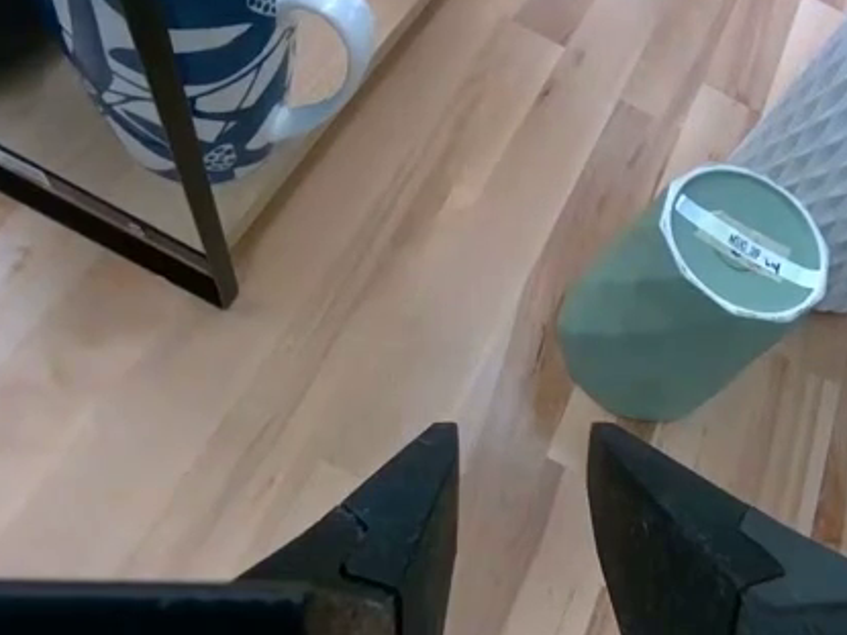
(1) How long is the green mug at (705, 282) physically (mm)?
Solution: 120 mm
(2) To pick up the green mug at (705, 282), how wide is it across (mm)?
Solution: 70 mm
(3) Identify whichever of the green mug at (705, 282) and the blue mug at (233, 5) lies farther from the camera.
Solution: the green mug
